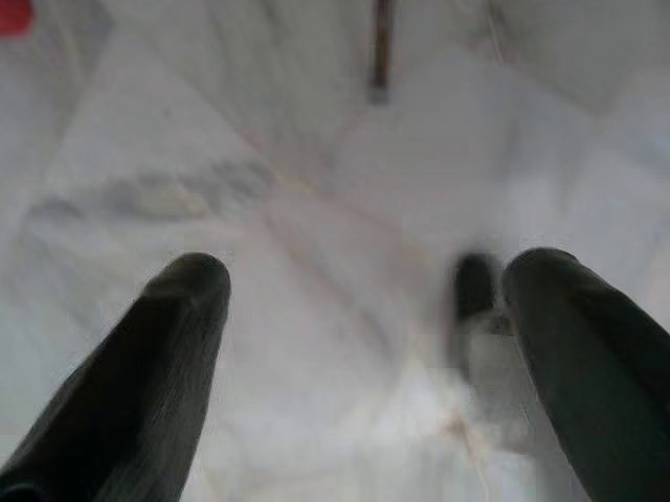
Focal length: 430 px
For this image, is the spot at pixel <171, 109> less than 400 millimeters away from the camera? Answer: No
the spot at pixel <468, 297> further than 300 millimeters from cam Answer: Yes
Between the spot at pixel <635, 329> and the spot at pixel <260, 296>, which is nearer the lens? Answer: The spot at pixel <635, 329>
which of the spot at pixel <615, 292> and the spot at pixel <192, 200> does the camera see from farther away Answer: The spot at pixel <192, 200>
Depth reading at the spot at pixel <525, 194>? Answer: 589 millimeters
